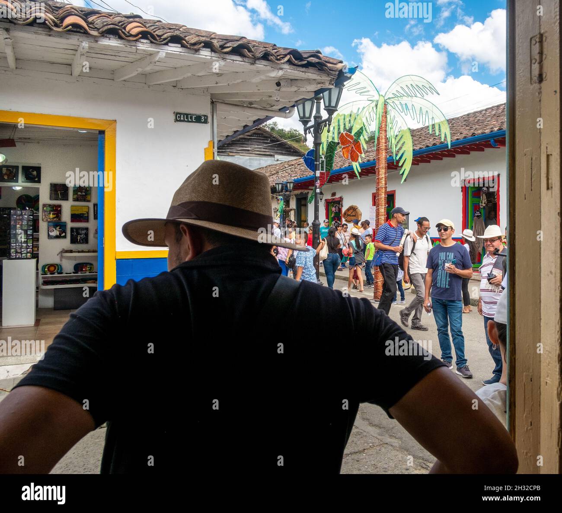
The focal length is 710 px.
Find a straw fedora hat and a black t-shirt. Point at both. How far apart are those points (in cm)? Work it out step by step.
Straw fedora hat: at (216, 206), depth ≈ 128.3 cm
Black t-shirt: at (225, 369), depth ≈ 122.3 cm
Difference across the image ≈ 28.6 cm
Depth difference = 128.3 - 122.3 = 6.0 cm
Straight-line distance = sqrt(difference across the image^2 + depth difference^2) = sqrt(28.6^2 + 6.0^2) = 29.2 cm
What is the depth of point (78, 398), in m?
1.200
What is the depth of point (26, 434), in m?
1.188
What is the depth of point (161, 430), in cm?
122.1
